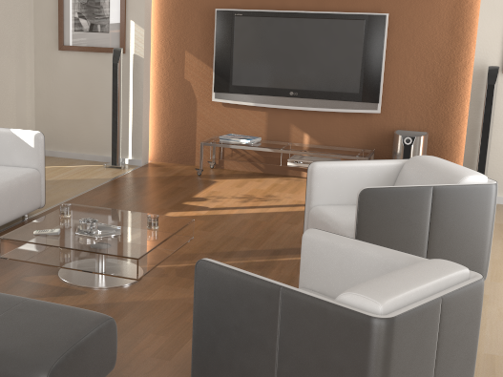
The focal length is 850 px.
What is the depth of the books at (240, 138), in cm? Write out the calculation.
Endpoints: (219, 137), (261, 141)
Actual span ≈ 40.0 cm
Span in pixels = √((261 - 219)² + (141 - 137)²) = 42 px
Depth = focal length · actual span / span in pixels = 850 · 40.0 / 42 = 809.5 cm
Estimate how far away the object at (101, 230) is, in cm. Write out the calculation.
Endpoints: (76, 229), (121, 231)
Actual span ≈ 27.3 cm
Span in pixels = √((121 - 76)² + (231 - 229)²) = 45 px
Depth = focal length · actual span / span in pixels = 850 · 27.3 / 45 = 515.7 cm
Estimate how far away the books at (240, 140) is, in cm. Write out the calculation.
Endpoints: (219, 138), (261, 141)
Actual span ≈ 40.1 cm
Span in pixels = √((261 - 219)² + (141 - 138)²) = 42 px
Depth = focal length · actual span / span in pixels = 850 · 40.1 / 42 = 811.5 cm
